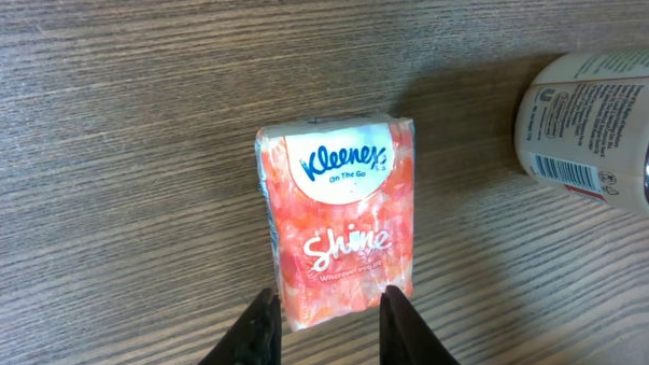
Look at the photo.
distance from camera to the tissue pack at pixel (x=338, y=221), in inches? Approximately 4.6 in.
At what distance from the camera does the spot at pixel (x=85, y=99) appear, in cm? Approximately 11.2 cm.
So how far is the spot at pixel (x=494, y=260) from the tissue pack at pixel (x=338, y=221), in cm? Approximately 11.9 cm.
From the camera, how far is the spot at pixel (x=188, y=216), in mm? Approximately 132 mm.
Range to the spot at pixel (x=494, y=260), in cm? Approximately 19.0 cm.
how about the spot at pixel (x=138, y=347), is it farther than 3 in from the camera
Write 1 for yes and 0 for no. 1
